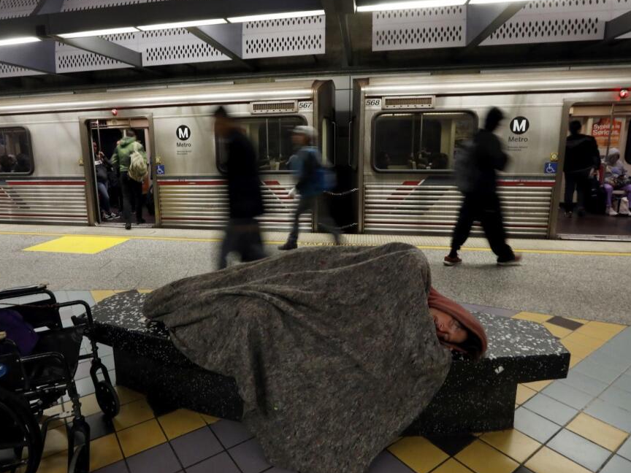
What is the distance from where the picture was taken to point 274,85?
651 cm

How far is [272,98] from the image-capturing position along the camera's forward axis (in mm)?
6422

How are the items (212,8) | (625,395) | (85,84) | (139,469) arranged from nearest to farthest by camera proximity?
(139,469)
(625,395)
(212,8)
(85,84)

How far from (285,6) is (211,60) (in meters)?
3.62

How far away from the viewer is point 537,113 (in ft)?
20.1

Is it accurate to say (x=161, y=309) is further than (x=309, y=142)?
No

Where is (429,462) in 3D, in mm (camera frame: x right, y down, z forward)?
(511, 1032, 2055)

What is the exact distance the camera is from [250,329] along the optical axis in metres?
1.90

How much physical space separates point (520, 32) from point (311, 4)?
425cm

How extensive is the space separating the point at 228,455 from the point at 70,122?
7.02 m

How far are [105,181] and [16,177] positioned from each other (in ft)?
5.07

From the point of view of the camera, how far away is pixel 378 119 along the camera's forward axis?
6.38m

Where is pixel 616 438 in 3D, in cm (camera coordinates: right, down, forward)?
(145, 98, 228)

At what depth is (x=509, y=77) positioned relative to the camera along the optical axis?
6.13 meters

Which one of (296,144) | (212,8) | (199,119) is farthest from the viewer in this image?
(199,119)

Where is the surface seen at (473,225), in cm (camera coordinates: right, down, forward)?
(238, -16, 691)

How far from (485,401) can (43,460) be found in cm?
216

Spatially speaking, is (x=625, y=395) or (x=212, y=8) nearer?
(x=625, y=395)

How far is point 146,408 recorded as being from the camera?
239cm

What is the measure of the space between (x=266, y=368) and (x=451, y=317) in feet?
2.89

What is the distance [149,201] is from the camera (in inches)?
371

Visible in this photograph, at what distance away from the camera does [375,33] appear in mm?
7071

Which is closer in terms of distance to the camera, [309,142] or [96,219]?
[309,142]
